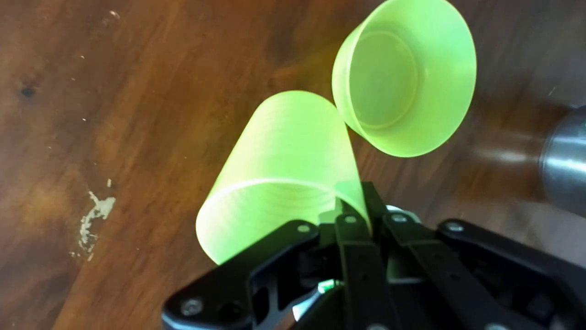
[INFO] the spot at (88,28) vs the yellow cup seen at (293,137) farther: The spot at (88,28)
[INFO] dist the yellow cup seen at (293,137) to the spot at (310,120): 23 mm
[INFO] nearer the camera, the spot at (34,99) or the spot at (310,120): The spot at (310,120)
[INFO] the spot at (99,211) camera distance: 233 mm
